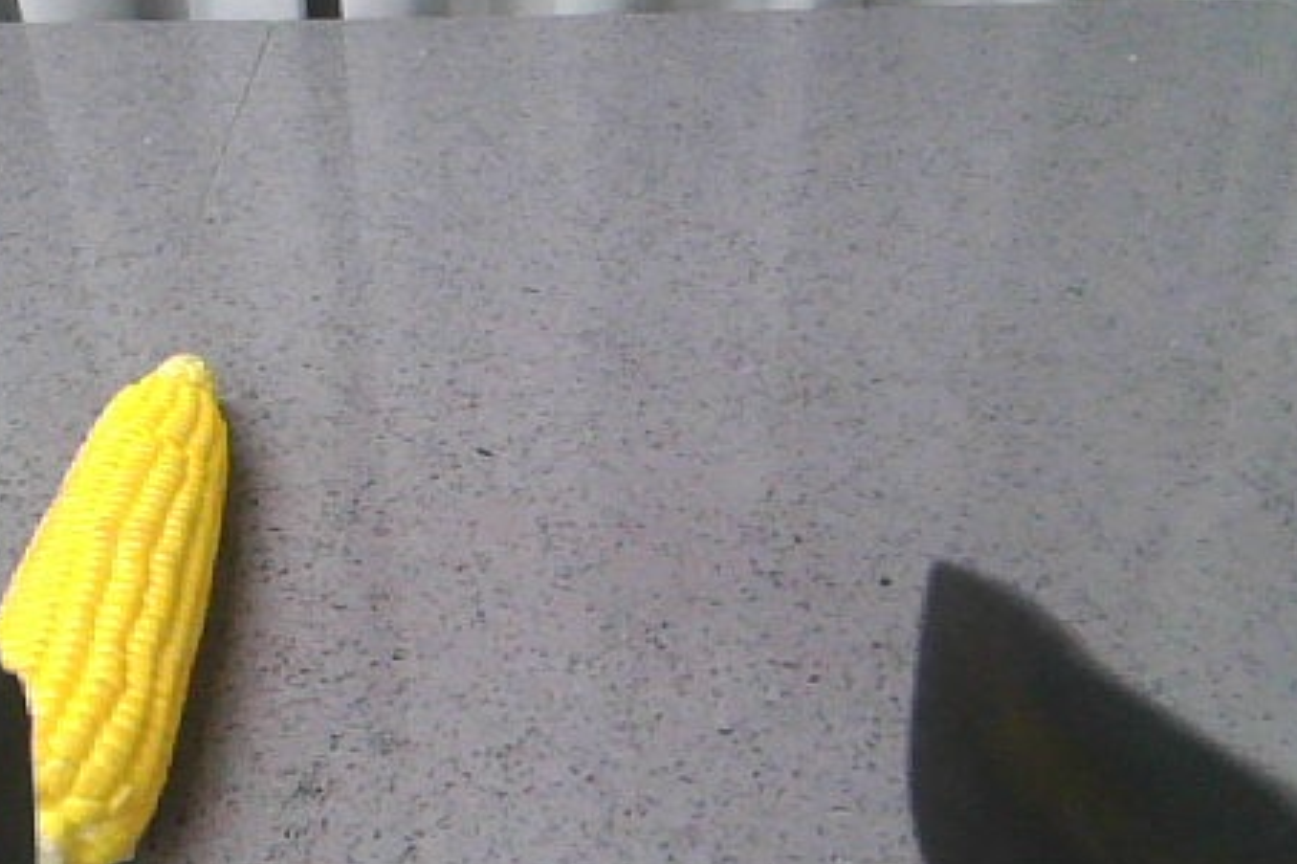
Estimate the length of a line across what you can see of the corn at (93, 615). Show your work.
True size ≈ 4.6 cm
Endpoints: (8, 595), (195, 639)
Apparent size = √((195 − 8)² + (639 − 595)²) = 192 px
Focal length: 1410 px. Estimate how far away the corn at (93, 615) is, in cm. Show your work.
Distance = focal length × true size / apparent size = 1410 × 4.6 / 192 = 33.8 cm
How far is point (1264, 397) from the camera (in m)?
0.458
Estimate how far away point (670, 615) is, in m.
0.389
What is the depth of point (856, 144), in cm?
61.2
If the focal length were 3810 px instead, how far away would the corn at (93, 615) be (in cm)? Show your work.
Distance = focal length × true size / apparent size = 3810 × 4.6 / 192 = 91.3 cm
